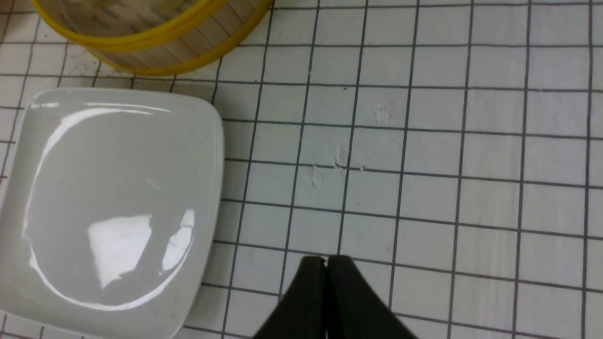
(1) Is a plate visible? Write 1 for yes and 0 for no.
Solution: 1
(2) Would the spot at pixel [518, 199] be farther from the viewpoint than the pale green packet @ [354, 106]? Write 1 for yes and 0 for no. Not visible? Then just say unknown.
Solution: unknown
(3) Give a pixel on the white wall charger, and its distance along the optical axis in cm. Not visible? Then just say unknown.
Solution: unknown
